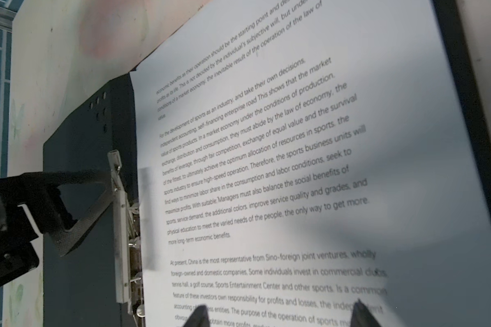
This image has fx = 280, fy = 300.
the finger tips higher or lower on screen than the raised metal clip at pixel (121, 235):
lower
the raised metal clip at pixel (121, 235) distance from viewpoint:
21.2 centimeters
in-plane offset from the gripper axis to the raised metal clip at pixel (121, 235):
11.5 centimeters left and 5.7 centimeters down
